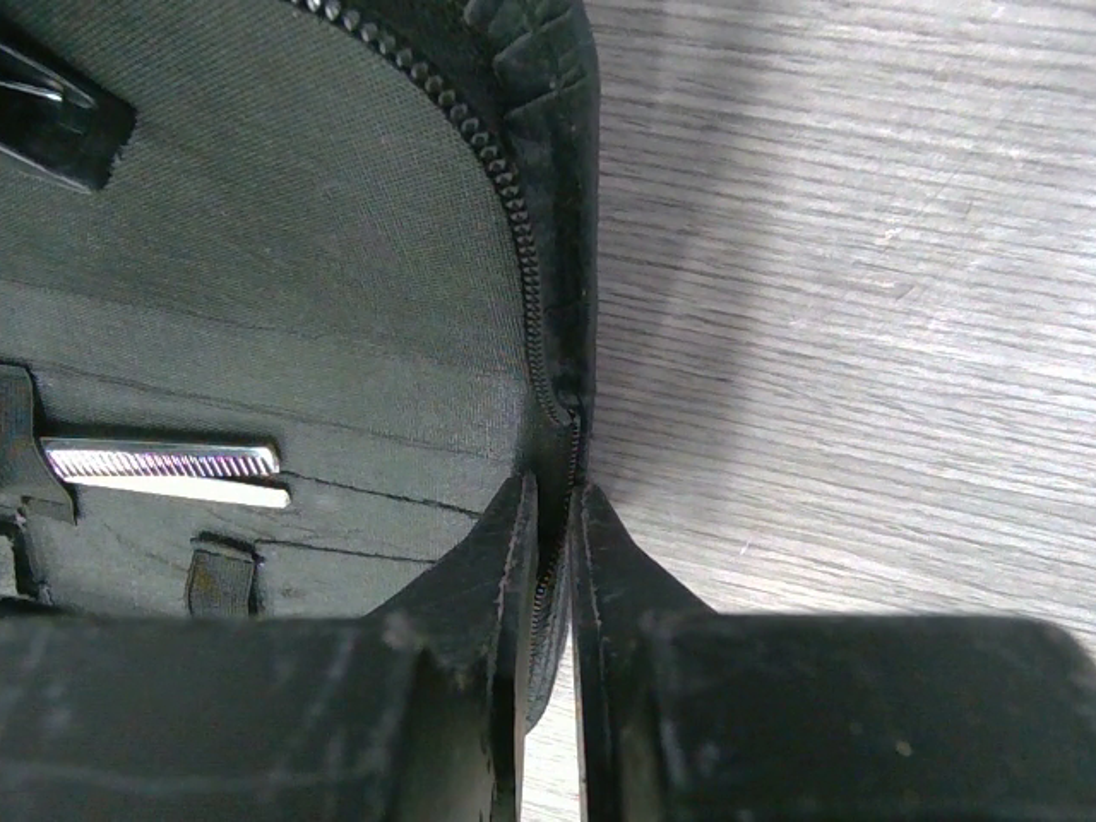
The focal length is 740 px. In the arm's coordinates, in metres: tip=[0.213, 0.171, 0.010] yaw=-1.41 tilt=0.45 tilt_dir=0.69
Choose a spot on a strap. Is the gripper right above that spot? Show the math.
Strap: at (9, 470)
Where the gripper would land: (555, 497)
Offset right in the picture: about -0.129 m
Offset up in the picture: about -0.007 m (as if seen from straight overhead; perspective puts the point's pixel above the landing spot)
Picture right, in the arm's axes = (cos(yaw), sin(yaw)) = (cos(-1.41), sin(-1.41)) = (0.160, -0.987)
Picture up, in the arm's axes = (-sin(yaw), cos(yaw)) = (0.987, 0.160)
Move = offset right * picture right + offset up * picture up = -0.129 * (0.160, -0.987) + (-0.007) * (0.987, 0.160) = (-0.028, 0.126) m
New position = tip + move = (0.213, 0.171) + (-0.028, 0.126) = (0.185, 0.297) m
Length of the move = sqrt((-0.028)^2 + 0.126^2) = 0.129 m
Lined up (within 0.02 m)? 0.129 >= 0.02, so no
